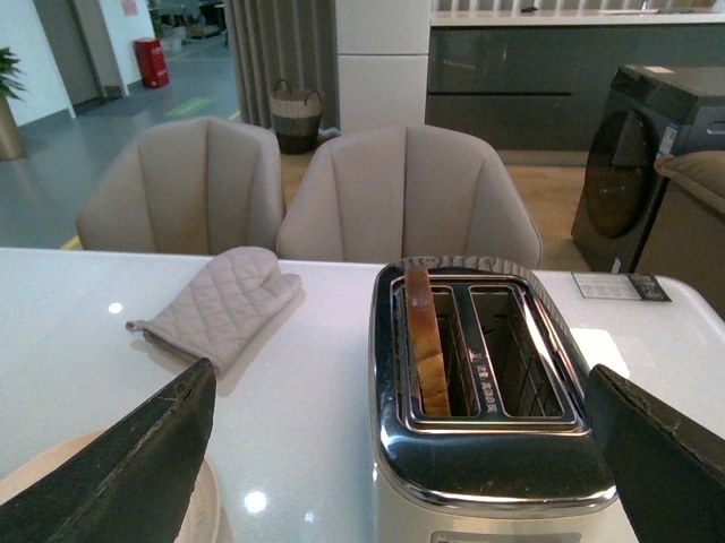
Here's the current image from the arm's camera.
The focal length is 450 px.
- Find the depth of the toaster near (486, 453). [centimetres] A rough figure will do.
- Roughly 26 centimetres.
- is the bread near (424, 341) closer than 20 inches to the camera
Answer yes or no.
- Yes.
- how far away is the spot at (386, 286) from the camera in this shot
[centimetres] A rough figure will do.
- Roughly 41 centimetres.
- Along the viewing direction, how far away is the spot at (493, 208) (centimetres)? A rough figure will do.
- Roughly 87 centimetres.
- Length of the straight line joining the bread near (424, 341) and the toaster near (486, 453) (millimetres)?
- Roughly 81 millimetres.
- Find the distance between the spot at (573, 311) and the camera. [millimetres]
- Roughly 682 millimetres.
